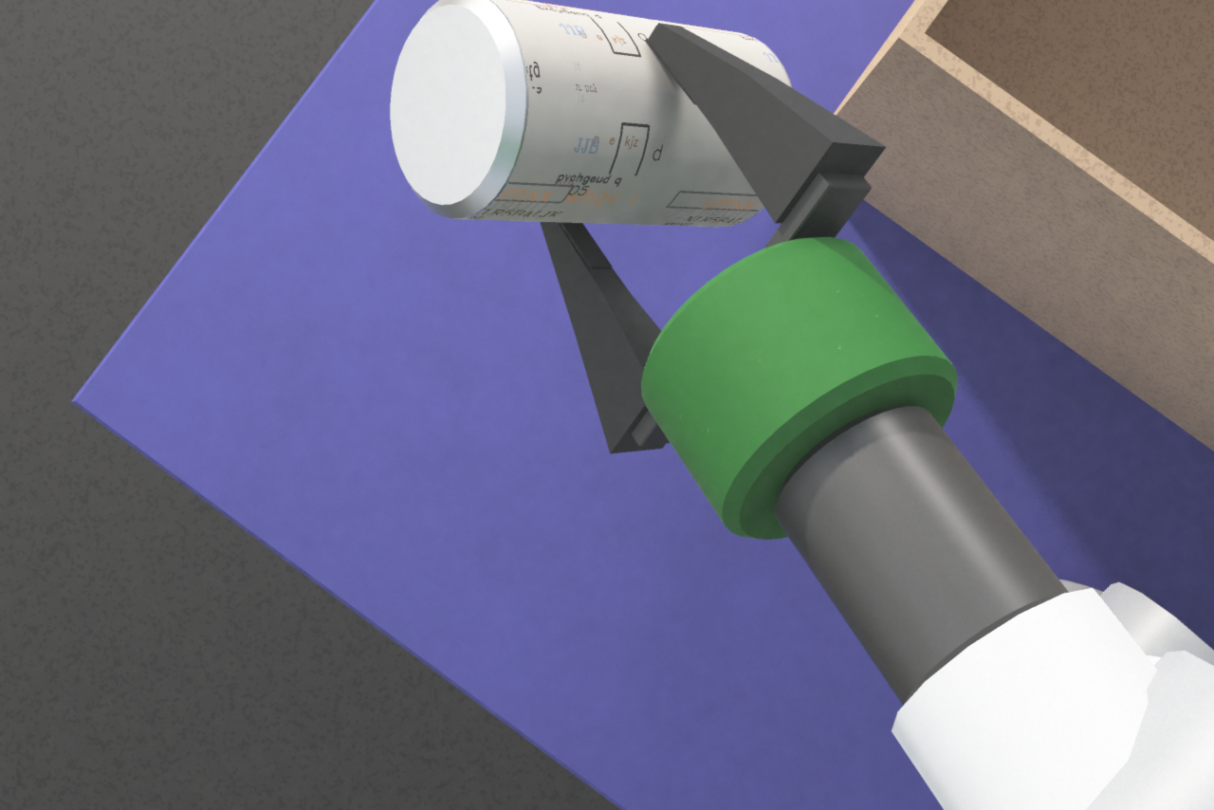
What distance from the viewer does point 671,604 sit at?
746 millimetres

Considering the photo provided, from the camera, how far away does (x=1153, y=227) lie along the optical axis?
1.770ft

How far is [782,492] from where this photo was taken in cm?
41.0

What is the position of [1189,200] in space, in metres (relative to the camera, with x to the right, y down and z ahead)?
(0.286, -0.100, 0.754)

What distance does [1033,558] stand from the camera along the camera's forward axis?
386mm

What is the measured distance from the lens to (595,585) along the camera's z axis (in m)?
0.75

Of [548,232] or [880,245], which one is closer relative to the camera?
[548,232]

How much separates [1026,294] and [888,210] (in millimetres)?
78

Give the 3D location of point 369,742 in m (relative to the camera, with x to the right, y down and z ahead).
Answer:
(-0.237, 0.337, 1.534)

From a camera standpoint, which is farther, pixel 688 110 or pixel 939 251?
pixel 939 251

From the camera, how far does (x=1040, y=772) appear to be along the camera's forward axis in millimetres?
350

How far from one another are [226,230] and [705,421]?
406 millimetres

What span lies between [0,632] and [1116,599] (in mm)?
1216

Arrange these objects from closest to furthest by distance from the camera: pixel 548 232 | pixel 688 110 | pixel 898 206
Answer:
pixel 688 110 → pixel 548 232 → pixel 898 206

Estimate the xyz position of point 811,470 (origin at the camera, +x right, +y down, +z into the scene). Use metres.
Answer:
(0.053, 0.017, 0.402)

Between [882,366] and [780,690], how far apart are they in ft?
1.25

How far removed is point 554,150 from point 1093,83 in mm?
412

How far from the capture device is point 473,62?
1.446 ft

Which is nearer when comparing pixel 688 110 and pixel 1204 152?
pixel 688 110

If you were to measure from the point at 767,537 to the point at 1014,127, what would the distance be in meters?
0.20

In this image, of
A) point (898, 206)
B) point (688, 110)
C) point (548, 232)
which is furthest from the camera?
point (898, 206)

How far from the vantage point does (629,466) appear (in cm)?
74.8

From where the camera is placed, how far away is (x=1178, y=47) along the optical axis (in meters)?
0.76
